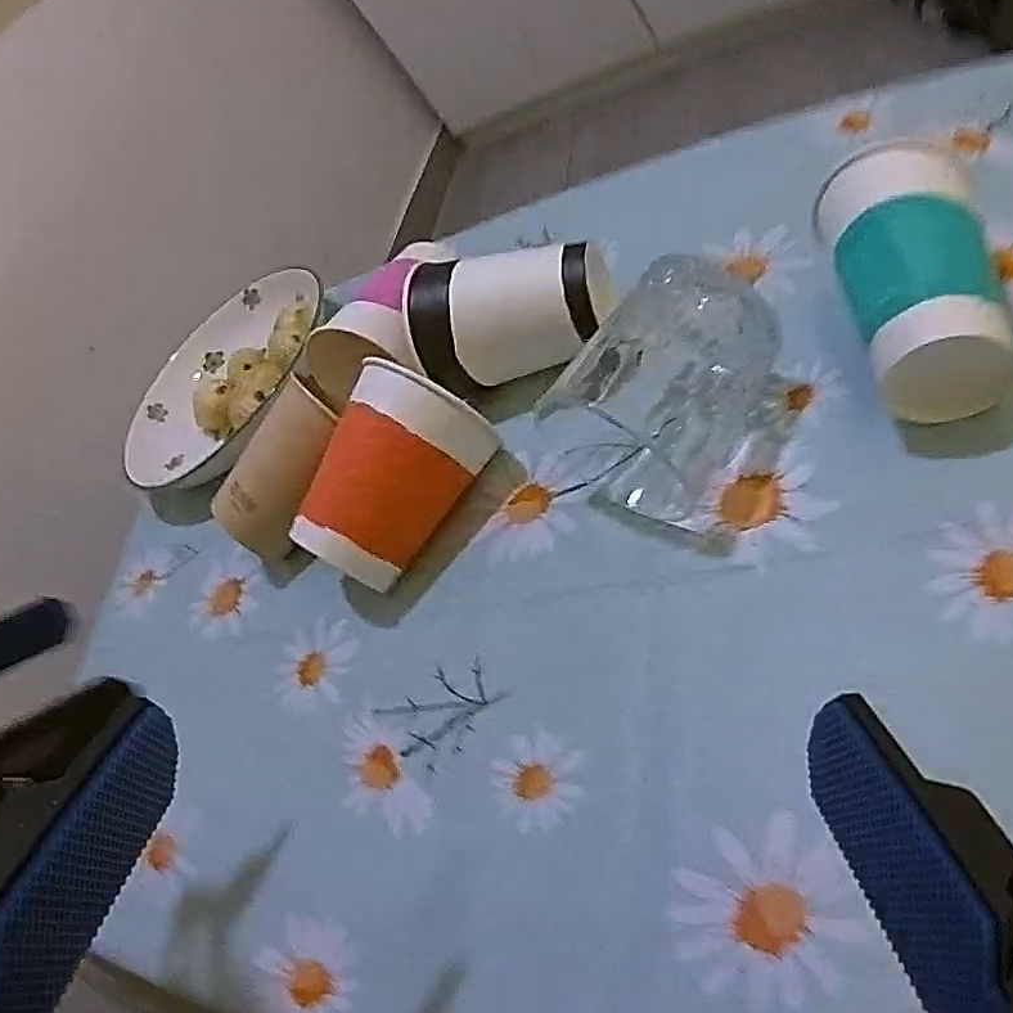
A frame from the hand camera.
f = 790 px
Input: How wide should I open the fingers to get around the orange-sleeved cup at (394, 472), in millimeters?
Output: 65mm, roughly.
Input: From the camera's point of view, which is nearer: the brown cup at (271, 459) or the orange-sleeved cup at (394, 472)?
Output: Going with the orange-sleeved cup.
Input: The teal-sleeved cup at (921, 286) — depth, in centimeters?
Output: About 23.4cm.
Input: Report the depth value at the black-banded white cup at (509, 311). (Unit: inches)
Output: Close to 14.4in.
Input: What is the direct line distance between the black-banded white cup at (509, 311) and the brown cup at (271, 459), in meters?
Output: Roughly 0.144m.
